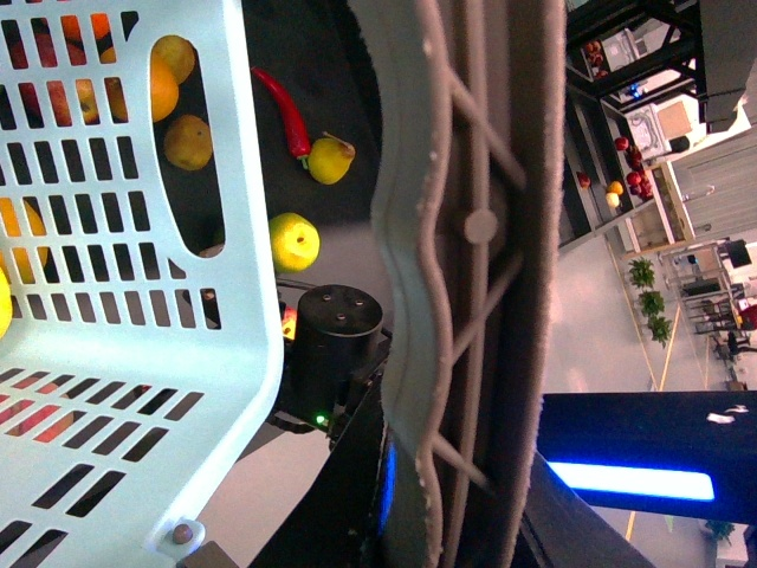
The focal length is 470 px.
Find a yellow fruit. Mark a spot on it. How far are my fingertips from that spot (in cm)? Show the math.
Where the fingertips would meet: pixel (419, 388), depth ≈ 10.2 cm
Yellow fruit: pixel (293, 243), depth ≈ 60.5 cm
Ahead = object depth − fingertip depth = 60.5 − 10.2 = 50.3 cm
Right of the fingertips ≈ -11.7 cm
Down from the fingertips ≈ -8.0 cm
Total distance = √(ahead² + right² + down²) = √(50.3² + (-11.7)² + (-8.0)²) = 52.3 cm
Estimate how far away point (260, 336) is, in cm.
24.3
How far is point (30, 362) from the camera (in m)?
0.272
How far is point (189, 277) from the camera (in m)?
0.253
